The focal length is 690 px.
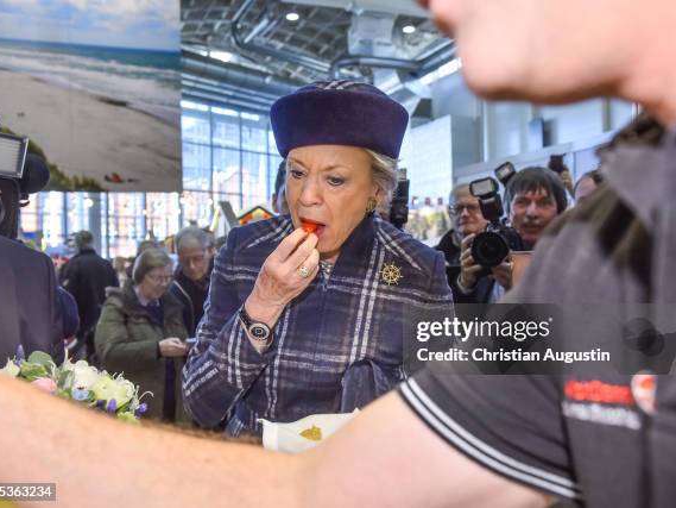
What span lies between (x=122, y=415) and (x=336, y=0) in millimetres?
7621

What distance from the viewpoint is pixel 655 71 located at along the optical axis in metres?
0.45

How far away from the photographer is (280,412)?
1.41 metres

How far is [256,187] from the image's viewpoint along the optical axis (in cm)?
1839

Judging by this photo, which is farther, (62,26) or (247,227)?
(62,26)

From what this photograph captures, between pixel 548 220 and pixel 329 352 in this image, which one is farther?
pixel 548 220

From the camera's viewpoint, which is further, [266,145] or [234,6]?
[266,145]

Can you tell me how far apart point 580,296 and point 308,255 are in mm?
919

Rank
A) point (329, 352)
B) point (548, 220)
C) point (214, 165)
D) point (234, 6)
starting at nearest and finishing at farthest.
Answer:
1. point (329, 352)
2. point (548, 220)
3. point (234, 6)
4. point (214, 165)

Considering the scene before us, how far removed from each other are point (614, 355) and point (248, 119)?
18113 mm

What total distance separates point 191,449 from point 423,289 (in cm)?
88

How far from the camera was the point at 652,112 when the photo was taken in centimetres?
48

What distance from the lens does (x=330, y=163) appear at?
4.84ft

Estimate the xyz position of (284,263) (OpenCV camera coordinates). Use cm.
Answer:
(-10, 2, 134)

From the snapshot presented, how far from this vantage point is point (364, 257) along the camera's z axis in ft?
5.03

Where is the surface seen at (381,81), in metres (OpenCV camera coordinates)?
(0.78, -3.06, 12.27)

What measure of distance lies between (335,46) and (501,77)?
44.7 feet

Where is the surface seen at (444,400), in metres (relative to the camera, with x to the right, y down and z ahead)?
(0.09, 0.12, 0.57)

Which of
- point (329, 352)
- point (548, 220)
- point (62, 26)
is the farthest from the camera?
point (62, 26)

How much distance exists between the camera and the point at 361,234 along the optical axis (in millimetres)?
1552

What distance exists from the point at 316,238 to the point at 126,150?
2138 millimetres

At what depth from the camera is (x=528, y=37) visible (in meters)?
0.46

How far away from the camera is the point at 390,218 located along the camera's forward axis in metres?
2.57
